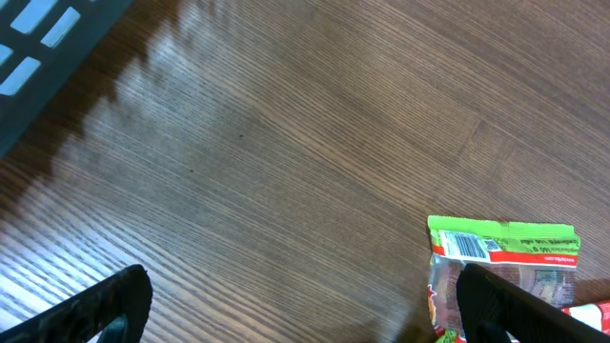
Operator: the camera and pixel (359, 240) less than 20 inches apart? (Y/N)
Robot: Y
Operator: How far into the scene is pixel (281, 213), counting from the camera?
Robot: 9.6 inches
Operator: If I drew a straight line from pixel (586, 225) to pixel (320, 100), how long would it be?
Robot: 10.2 inches
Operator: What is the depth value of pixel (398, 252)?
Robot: 9.9 inches
